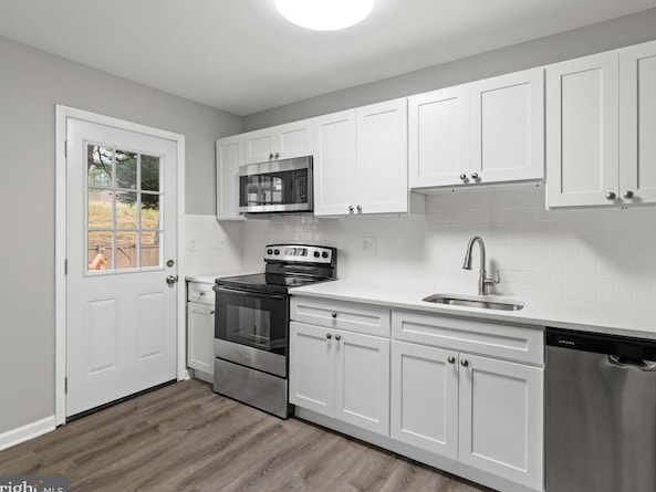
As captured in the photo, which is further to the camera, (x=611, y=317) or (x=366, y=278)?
(x=366, y=278)

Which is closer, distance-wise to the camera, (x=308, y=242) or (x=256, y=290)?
(x=256, y=290)

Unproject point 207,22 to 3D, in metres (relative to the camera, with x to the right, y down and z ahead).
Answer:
(-0.67, -1.25, 2.15)

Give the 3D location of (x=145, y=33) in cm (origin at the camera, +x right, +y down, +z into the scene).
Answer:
(-107, -125, 227)

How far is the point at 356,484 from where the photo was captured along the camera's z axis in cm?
198

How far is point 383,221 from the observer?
2941 mm

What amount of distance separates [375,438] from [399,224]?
143cm

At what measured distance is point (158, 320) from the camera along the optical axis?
317 centimetres

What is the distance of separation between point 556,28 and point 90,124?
3.05 m

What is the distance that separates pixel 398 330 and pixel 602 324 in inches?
37.4

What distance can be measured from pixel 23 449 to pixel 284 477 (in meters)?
1.58

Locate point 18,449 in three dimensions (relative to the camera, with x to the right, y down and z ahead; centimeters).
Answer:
(-181, 119, 232)

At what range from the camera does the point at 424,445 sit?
208 cm

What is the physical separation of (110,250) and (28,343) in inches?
29.7

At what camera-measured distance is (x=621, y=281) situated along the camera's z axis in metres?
2.04

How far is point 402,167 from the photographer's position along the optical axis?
244 centimetres

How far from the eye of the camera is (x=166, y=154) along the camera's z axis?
321 centimetres

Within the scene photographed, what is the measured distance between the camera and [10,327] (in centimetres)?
237

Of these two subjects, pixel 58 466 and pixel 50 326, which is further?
pixel 50 326

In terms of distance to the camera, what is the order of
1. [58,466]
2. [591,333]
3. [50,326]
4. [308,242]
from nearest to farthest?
[591,333], [58,466], [50,326], [308,242]

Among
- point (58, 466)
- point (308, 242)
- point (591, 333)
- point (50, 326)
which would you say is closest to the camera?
point (591, 333)

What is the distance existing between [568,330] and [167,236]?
288 centimetres

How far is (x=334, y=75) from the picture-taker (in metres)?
2.86
